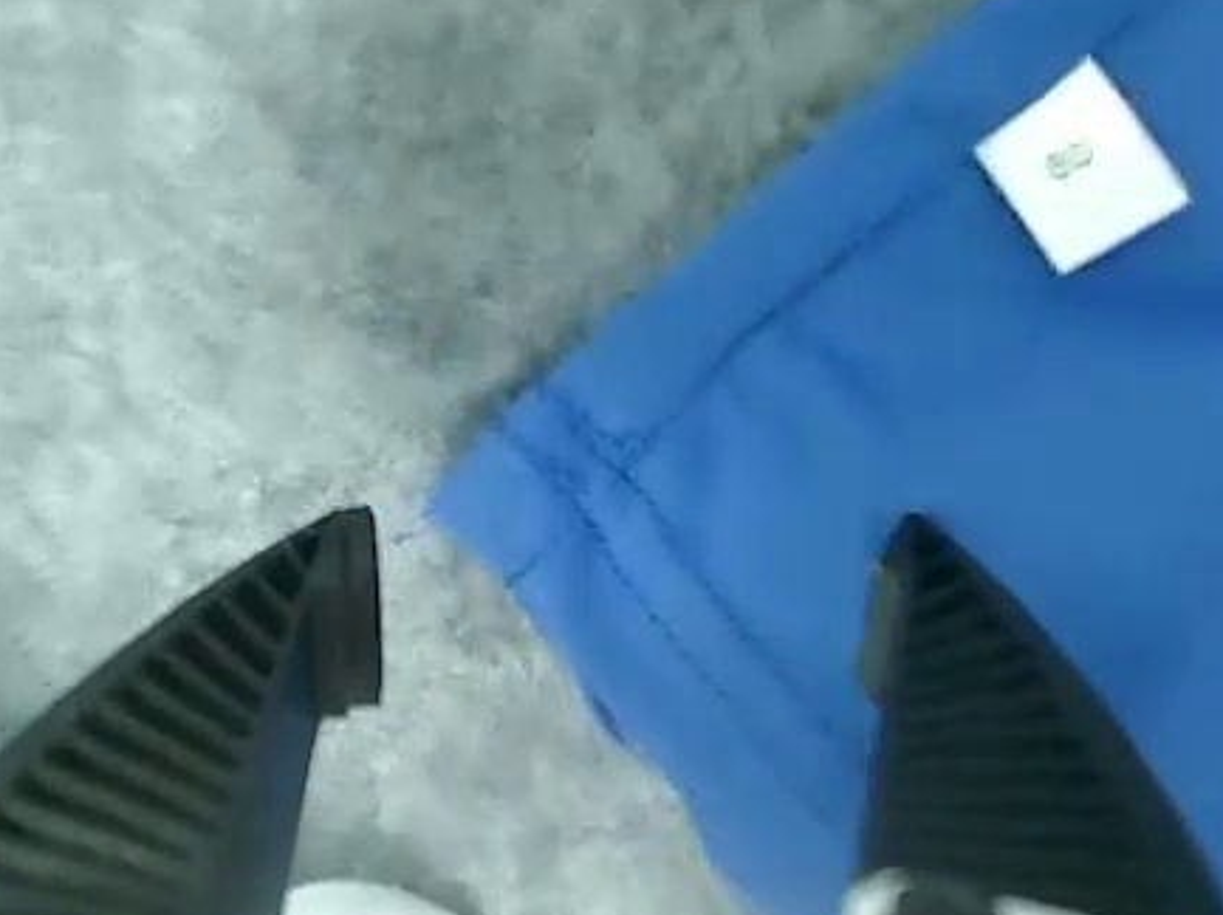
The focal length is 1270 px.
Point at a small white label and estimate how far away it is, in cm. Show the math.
Position in the image: (1074, 162)
Edge pixels: (1033, 104), (1129, 238)
Apparent size = √((1129 − 1033)² + (238 − 104)²) = 165 px
Real size ≈ 1.7 cm
Depth = focal length × real size / apparent size = 1270 × 1.7 / 165 = 13.1 cm
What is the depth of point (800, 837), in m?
0.137
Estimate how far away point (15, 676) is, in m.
0.155
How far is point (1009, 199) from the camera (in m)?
0.134
